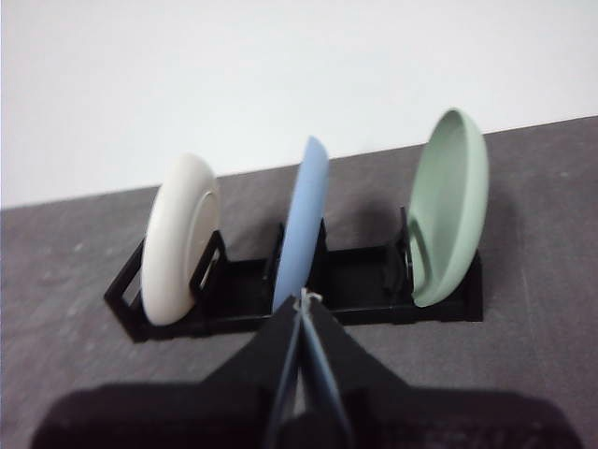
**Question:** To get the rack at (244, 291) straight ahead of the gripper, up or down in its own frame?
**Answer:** down

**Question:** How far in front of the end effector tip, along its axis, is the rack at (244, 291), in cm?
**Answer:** 35 centimetres

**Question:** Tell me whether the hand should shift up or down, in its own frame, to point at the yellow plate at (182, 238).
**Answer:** down

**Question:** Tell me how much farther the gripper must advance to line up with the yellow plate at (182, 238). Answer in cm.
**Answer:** 26 centimetres

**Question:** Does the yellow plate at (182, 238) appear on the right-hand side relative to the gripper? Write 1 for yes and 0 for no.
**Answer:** 0

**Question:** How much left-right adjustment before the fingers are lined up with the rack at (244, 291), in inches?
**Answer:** 3 inches left

